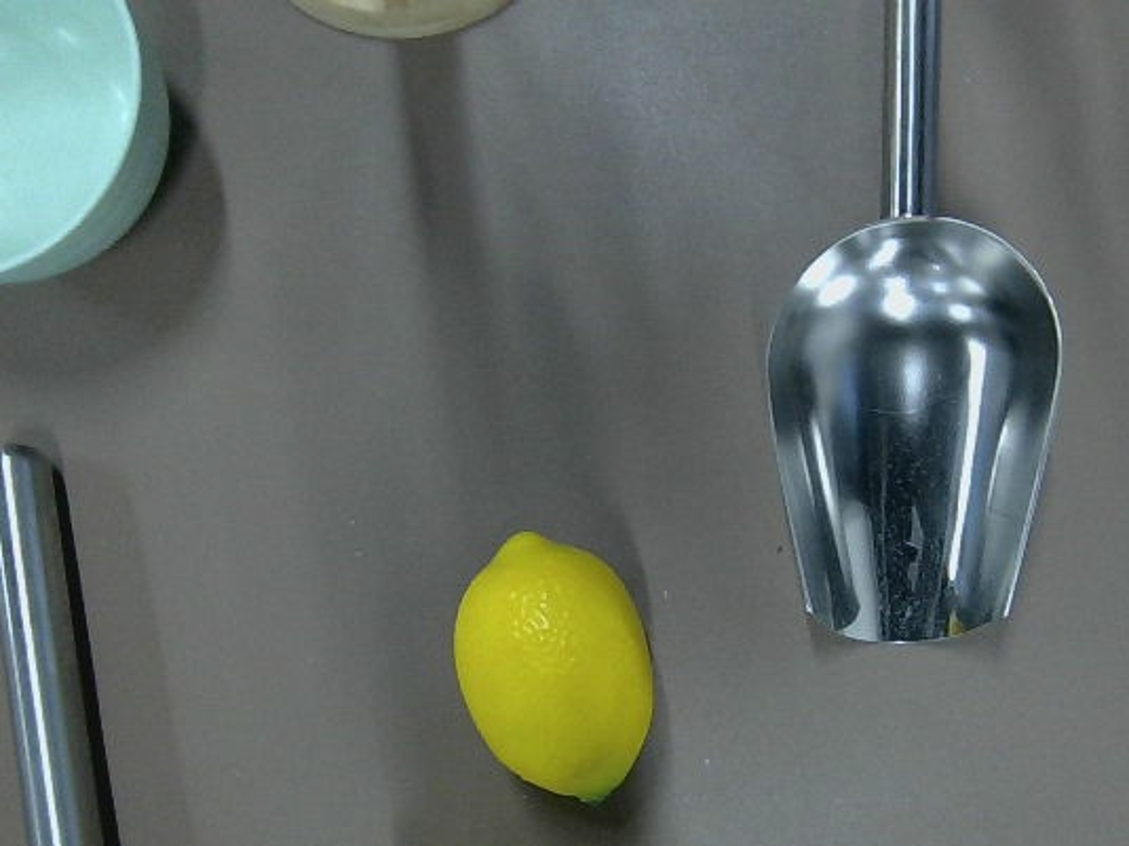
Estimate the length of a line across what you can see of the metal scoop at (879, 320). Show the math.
Real span ≈ 9.1 cm
Edge pixels: (777, 320), (1056, 320)
Span in pixels = 1056 − 777 = 279 px
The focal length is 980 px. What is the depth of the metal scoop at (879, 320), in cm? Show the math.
Distance = focal length × real span ÷ span in pixels = 980 × 9.1 ÷ 279 = 32.0 cm
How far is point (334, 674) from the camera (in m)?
0.377
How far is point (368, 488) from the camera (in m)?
0.379
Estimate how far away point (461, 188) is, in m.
0.381
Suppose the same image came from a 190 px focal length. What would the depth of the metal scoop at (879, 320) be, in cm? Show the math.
Distance = focal length × real span ÷ span in pixels = 190 × 9.1 ÷ 279 = 6.2 cm
